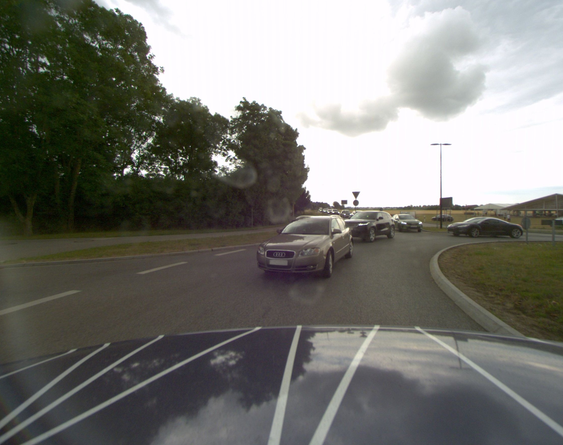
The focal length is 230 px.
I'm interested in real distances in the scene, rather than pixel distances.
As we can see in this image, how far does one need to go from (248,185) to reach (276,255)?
17781mm

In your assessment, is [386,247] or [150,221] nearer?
[386,247]

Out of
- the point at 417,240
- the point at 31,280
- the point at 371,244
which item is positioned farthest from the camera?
the point at 417,240

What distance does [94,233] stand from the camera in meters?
17.9

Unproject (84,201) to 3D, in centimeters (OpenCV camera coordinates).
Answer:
(-1547, -169, 1953)

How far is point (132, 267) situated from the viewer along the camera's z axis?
7924 millimetres

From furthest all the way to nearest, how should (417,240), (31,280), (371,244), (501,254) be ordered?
(417,240), (371,244), (501,254), (31,280)

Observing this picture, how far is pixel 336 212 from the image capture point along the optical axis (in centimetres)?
5754

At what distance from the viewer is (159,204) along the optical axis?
1808cm

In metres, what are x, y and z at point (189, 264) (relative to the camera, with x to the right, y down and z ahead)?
(-3.04, 1.38, 8.09)

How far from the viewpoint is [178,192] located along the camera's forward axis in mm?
18398

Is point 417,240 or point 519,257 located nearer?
point 519,257

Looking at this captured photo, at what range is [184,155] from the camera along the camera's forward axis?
74.4ft

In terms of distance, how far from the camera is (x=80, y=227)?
20.2 metres

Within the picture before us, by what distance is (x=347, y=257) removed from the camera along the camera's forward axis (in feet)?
23.1

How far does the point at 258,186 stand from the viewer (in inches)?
812

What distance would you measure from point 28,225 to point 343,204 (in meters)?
29.4

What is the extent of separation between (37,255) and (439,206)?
2789 cm

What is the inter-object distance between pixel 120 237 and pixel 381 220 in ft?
51.7

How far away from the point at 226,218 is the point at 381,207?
26259mm

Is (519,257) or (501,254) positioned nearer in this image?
(519,257)

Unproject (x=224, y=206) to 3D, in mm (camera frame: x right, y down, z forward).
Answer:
(-4632, -1363, 19496)

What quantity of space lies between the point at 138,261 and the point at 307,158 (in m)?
29.7
